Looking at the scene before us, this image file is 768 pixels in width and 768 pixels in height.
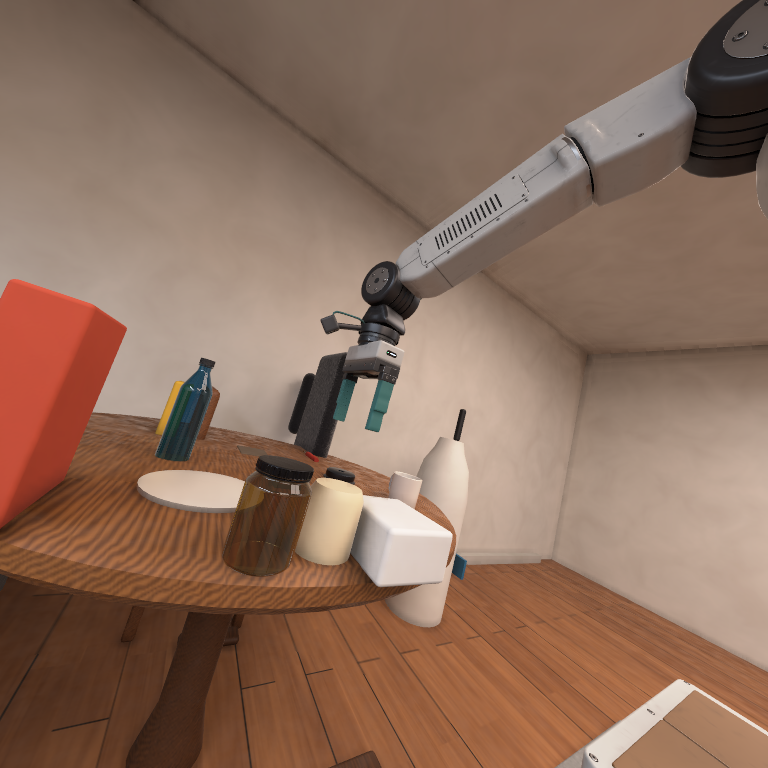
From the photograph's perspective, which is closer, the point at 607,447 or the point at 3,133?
the point at 3,133

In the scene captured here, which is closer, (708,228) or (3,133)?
(3,133)

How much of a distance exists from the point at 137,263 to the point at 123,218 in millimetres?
217

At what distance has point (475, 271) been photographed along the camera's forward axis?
1.440 feet

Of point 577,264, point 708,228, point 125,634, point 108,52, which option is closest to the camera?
point 125,634

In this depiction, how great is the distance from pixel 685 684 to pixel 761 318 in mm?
3618

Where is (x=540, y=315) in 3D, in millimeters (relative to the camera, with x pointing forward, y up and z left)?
(3341, 781, -1785)

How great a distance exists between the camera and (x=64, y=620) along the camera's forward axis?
1.099 meters

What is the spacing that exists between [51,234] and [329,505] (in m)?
1.889

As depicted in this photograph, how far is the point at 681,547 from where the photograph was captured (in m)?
2.795

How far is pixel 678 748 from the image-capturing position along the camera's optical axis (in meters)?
0.226

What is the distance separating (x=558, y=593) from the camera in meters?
2.637

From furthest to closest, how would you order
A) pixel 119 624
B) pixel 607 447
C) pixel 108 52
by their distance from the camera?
pixel 607 447 > pixel 108 52 > pixel 119 624

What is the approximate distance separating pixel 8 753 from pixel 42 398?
1.123m

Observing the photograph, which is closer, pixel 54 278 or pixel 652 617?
pixel 54 278

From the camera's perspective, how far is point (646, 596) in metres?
2.884

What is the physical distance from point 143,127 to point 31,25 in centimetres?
46.4

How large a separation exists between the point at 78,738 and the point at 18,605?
66.2 cm

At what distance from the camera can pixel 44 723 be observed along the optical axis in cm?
79.3

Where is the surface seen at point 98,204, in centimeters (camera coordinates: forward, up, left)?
(140.5, 86.1, 136.9)

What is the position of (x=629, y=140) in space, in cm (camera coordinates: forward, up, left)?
(30.0, 24.9, -25.1)

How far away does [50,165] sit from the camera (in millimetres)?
1319

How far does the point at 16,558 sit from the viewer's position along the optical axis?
308mm
